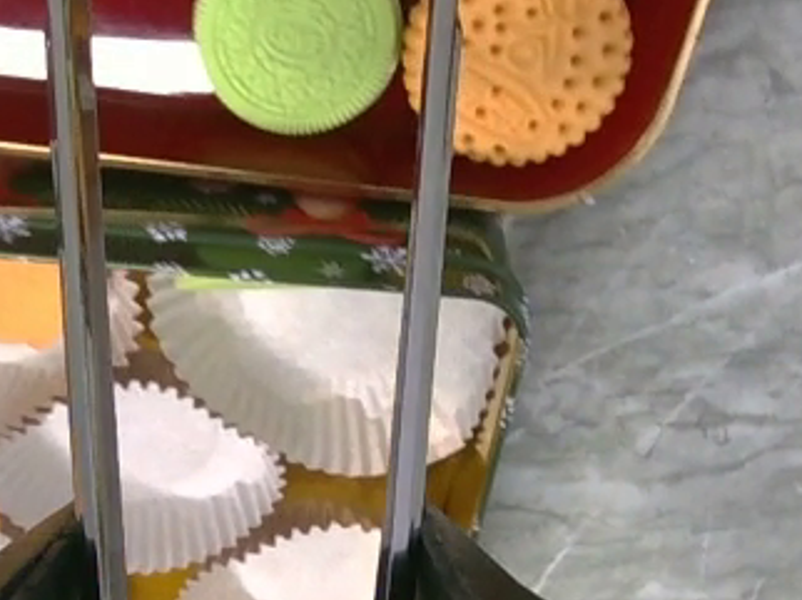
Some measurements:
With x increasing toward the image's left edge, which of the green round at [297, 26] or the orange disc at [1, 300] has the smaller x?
The green round
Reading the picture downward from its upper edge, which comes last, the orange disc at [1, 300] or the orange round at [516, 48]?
The orange disc
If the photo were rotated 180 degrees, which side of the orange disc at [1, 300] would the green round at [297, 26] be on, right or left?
Left
